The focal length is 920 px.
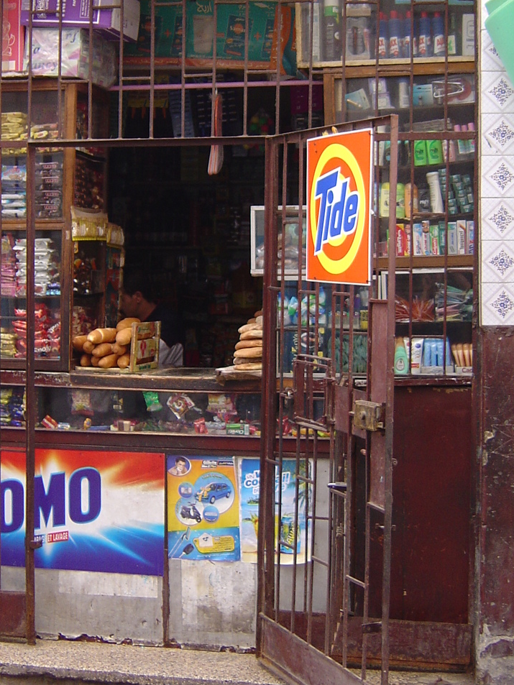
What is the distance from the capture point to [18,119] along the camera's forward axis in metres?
4.87

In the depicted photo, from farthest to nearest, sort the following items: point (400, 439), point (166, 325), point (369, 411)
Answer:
point (166, 325), point (400, 439), point (369, 411)

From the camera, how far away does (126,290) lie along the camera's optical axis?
733cm

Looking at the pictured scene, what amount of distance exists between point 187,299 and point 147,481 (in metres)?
3.34

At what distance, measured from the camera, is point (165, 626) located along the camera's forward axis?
194 inches

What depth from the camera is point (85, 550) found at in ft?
16.2

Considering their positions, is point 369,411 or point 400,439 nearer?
point 369,411

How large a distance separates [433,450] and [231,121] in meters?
2.39

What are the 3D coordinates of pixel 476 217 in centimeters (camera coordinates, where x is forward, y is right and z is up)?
(432, 102, 58)

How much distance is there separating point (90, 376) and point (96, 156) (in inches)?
51.2

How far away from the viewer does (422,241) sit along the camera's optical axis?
4.54 meters

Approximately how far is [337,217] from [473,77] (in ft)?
3.73

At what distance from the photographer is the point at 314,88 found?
505cm

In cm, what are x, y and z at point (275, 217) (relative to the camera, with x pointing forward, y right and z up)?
(442, 9, 60)

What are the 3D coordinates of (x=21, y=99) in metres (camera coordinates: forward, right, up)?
(4.88, -1.28, 1.32)

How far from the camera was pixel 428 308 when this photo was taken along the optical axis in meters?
4.56

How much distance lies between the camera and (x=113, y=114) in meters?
5.76

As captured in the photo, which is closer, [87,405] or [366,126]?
[366,126]

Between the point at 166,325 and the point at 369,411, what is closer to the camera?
the point at 369,411

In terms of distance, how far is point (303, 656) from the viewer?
4.32m

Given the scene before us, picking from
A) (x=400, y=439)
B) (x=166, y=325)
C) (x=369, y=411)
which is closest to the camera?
(x=369, y=411)

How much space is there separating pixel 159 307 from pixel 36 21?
3196 mm

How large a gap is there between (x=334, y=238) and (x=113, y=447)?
172 cm
